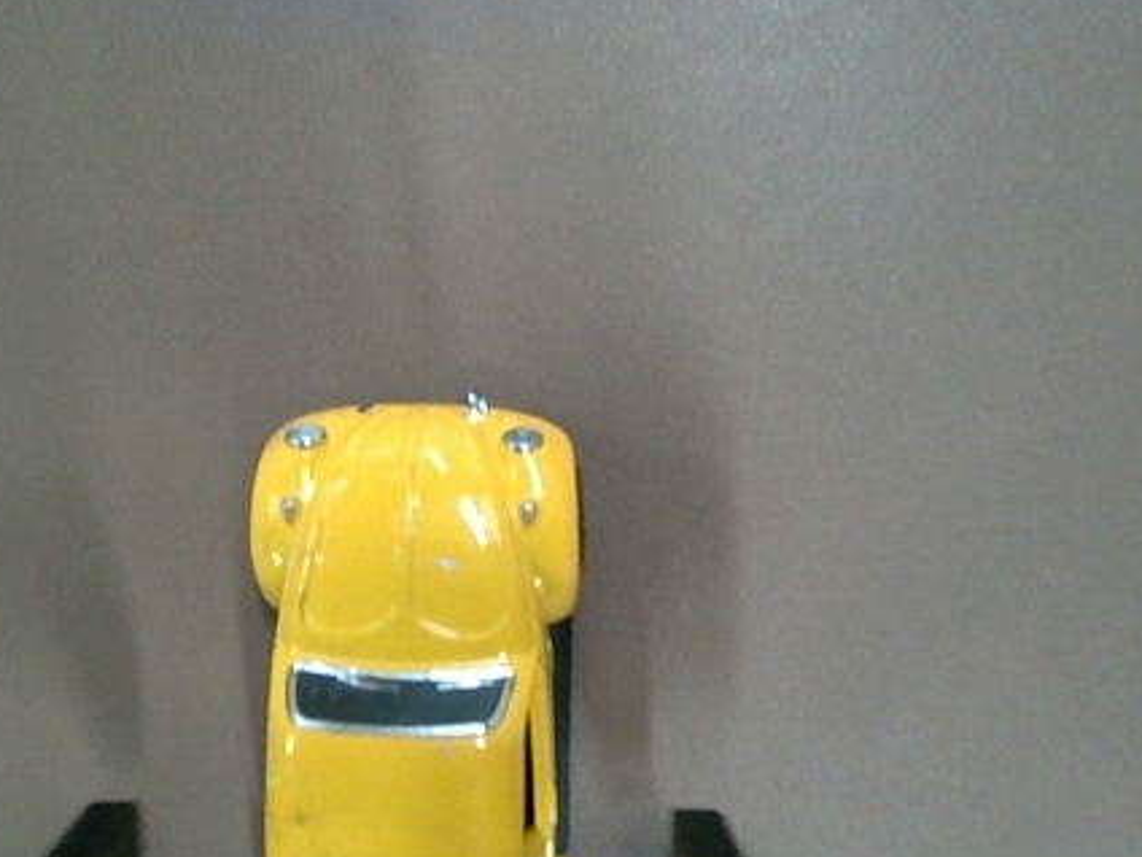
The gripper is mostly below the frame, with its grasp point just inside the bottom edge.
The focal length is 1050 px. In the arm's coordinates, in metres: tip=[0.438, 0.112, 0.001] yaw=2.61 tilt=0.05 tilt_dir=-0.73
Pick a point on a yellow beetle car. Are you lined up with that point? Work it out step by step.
Yellow beetle car: at (416, 753)
Going straight down, the gripper lands at: (414, 841)
Offset right in the image ≈ 0.004 m
Offset up in the image ≈ 0.028 m
Image right, in the arm's axes = (cos(yaw), sin(yaw)) = (cos(2.61), sin(2.61)) = (-0.862, 0.507)
Image up, in the arm's axes = (-sin(yaw), cos(yaw)) = (-0.507, -0.862)
Move = offset right × image right + offset up × image up = 0.004 × (-0.862, 0.507) + 0.028 × (-0.507, -0.862) = (-0.018, -0.022) m
Target = tip + move = (0.438, 0.112) + (-0.018, -0.022) = (0.420, 0.090) m
Length of the move = √((-0.018)² + (-0.022)²) = 0.028 m
Lined up (within 0.02 m)? 0.028 ≥ 0.02, so no
